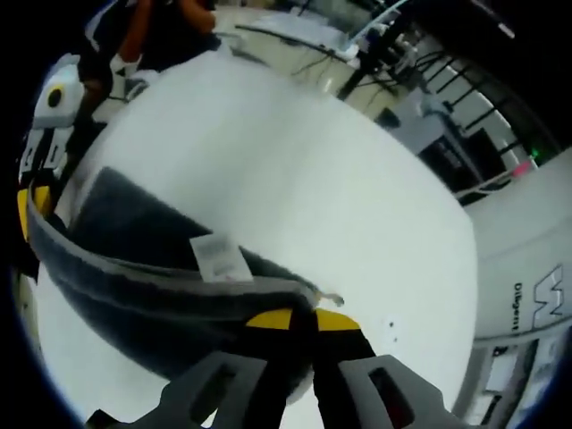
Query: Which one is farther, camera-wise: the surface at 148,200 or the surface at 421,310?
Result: the surface at 421,310
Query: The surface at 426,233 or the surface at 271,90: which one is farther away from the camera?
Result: the surface at 426,233
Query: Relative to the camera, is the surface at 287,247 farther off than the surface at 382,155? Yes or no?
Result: no
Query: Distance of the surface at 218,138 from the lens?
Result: 9.4 inches
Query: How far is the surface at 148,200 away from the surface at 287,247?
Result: 7.1 inches
